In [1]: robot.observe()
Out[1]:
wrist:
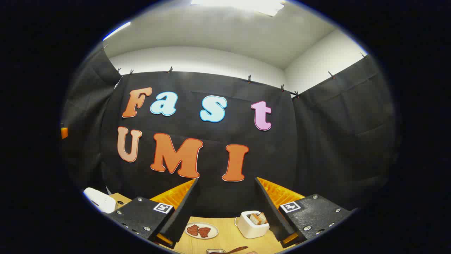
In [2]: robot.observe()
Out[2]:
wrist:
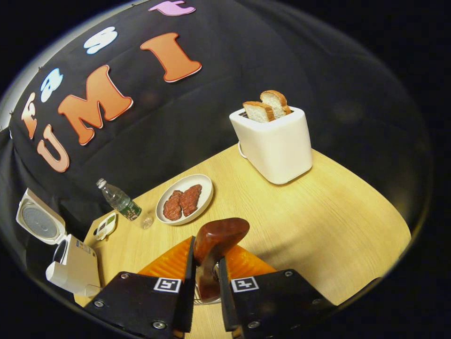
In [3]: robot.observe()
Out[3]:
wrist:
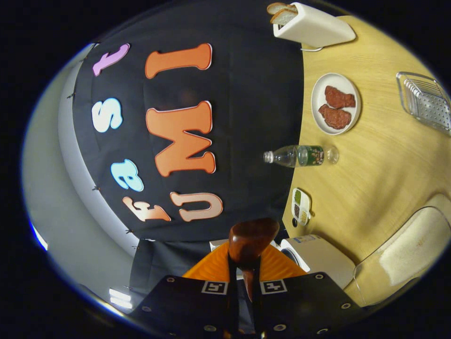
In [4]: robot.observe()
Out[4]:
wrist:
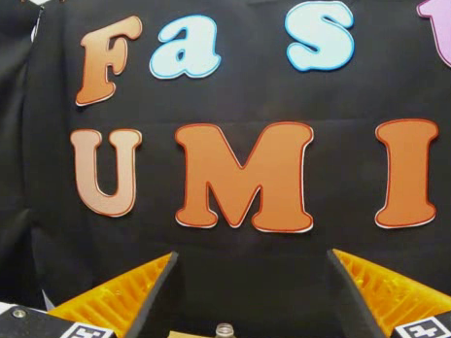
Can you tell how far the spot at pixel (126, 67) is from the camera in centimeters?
93.3
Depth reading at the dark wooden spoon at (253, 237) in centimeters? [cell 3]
7.8
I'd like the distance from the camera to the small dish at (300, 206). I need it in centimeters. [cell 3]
61.1
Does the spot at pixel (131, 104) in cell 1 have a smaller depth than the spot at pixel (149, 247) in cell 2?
no
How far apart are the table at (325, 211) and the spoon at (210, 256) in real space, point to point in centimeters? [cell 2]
24.4
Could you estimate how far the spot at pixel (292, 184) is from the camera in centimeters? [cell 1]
76.0
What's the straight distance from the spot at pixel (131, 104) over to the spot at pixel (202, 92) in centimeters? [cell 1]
68.7
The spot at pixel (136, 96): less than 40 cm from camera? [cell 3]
no
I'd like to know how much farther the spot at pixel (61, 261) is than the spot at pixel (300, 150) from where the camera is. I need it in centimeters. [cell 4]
28.5
